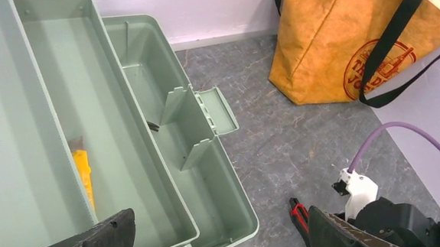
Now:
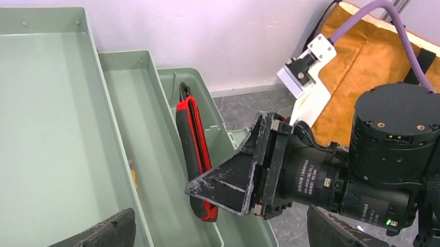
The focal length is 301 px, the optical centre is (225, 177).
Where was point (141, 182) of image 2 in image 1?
[95, 163]
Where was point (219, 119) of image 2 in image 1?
[184, 79]
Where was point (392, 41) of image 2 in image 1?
out of view
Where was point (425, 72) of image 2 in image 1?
[410, 16]
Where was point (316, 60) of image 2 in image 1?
moved
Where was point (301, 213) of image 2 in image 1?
[278, 179]
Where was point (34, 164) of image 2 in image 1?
out of view
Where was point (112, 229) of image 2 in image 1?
on the gripper
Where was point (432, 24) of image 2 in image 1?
out of view
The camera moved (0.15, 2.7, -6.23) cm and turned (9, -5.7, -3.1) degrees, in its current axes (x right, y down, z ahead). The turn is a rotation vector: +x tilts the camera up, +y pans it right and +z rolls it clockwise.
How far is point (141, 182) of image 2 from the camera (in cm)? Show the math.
In image 1: (95, 163)
Lens distortion: small
Without the rotation = (95, 163) rotated by (-9, 5.7, 3.1) degrees = (128, 204)
Parallax in y = 204 − 182 = 22 px
Pixels from centre = 204 − 177 = 27 px
Depth = (focal length × move down − pixels from centre × move ahead) / parallax = (301 × 2.7 − 27 × (-6.23)) / 22 = (812.7 − (-168.21)) / 22 = 980.91 / 22 = 44.6 cm
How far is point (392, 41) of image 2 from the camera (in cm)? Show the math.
In image 1: out of view, so can't triangulate
Depth by eye ≈ 66.4 cm
